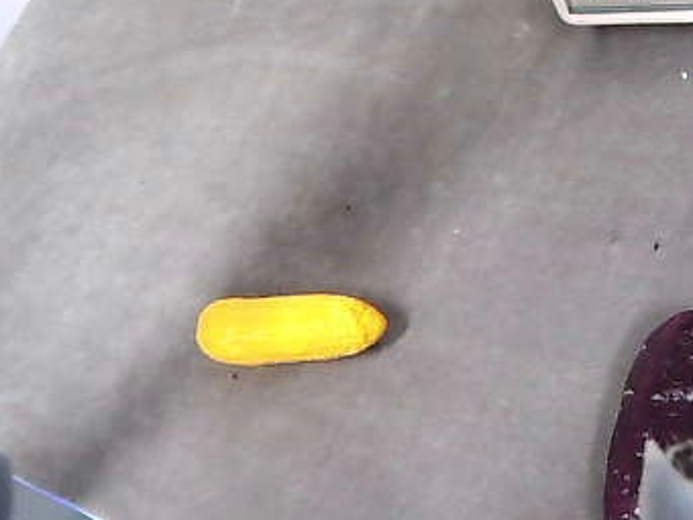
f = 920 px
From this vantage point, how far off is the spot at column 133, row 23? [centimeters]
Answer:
88.5 cm
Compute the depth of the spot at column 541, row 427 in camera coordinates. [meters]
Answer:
0.485 m
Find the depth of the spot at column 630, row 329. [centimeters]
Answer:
48.8 cm
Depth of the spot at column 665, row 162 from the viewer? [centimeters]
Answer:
52.7 cm
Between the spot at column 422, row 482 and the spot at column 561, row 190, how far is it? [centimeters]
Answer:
19.2 cm
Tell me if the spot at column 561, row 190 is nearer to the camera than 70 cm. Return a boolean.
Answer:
true
